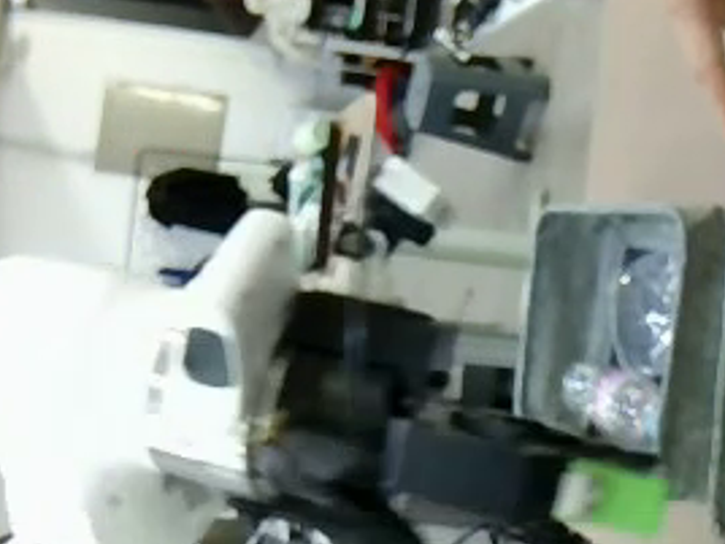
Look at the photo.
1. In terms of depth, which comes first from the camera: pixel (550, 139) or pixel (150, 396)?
Pixel (150, 396).
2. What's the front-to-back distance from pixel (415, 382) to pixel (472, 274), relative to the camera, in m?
2.68 m.
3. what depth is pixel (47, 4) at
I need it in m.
5.53 m.
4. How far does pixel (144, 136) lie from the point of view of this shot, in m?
5.67 m.
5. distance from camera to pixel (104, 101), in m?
5.62 m.
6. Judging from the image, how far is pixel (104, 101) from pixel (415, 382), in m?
5.55 m.
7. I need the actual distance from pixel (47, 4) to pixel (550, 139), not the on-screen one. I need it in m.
3.32 m.
